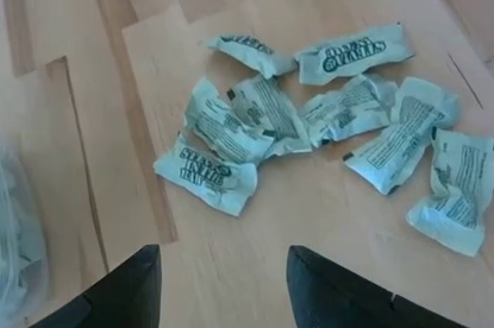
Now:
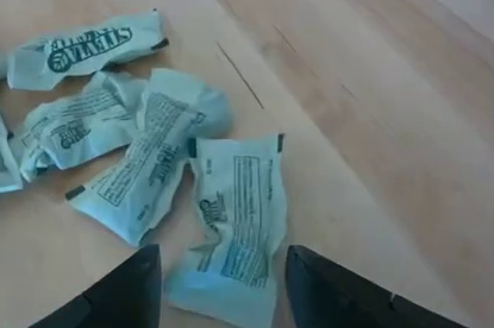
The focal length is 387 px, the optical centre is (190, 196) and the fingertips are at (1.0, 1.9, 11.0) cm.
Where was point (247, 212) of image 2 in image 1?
[465, 182]
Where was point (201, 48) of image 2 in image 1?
[434, 57]
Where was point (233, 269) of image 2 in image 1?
[454, 214]
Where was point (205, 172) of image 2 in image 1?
[441, 150]
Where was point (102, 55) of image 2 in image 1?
[361, 61]
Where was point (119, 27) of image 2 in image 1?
[376, 41]
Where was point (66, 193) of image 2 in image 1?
[342, 156]
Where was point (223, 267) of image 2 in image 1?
[448, 211]
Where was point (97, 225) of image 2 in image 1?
[359, 178]
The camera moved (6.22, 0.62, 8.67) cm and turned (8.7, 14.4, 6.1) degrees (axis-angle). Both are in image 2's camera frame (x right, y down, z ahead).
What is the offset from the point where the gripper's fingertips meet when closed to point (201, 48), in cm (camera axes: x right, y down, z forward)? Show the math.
Match in image 1: (434, 57)
Lens distortion: small
Without the rotation = (434, 57) rotated by (-8.7, -14.4, -6.1) degrees = (297, 115)
Shift in x = 297 - 201 = 96 px
Pixels from centre = 297 - 190 = 107 px
Depth = (focal length × move right - pixels from centre × move ahead) / shift = (387 × 6.22 - 107 × 8.67) / 96 = (2407.14 - 927.69) / 96 = 1479.45 / 96 = 15.4 cm
Right of the camera = (x - centre x) × depth / focal length = (201 - 190) × 15.4 / 387 = 0.4 cm
Down from the camera = (y - centre y) × depth / focal length = (48 - 196) × 15.4 / 387 = -5.9 cm
From the fingertips = (right, down, depth) - fingertips = (0.4, -5.9, 15.4) - (1.0, 1.9, 11.0) = (-0.6, -7.8, 4.4) cm
Between the fingers? no
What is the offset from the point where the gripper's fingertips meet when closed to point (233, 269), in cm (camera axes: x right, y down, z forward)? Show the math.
Match in image 1: (454, 214)
Lens distortion: small
Without the rotation = (454, 214) rotated by (-8.7, -14.4, -6.1) degrees = (336, 248)
Shift in x = 336 - 233 = 103 px
Pixels from centre = 336 - 190 = 146 px
Depth = (focal length × move right - pixels from centre × move ahead) / shift = (387 × 6.22 - 146 × 8.67) / 103 = (2407.14 - 1265.82) / 103 = 1141.32 / 103 = 11.1 cm
Right of the camera = (x - centre x) × depth / focal length = (233 - 190) × 11.1 / 387 = 1.2 cm
Down from the camera = (y - centre y) × depth / focal length = (269 - 196) × 11.1 / 387 = 2.1 cm
From the fingertips = (right, down, depth) - fingertips = (1.2, 2.1, 11.1) - (1.0, 1.9, 11.0) = (0.2, 0.2, 0.1) cm
Between the fingers? yes
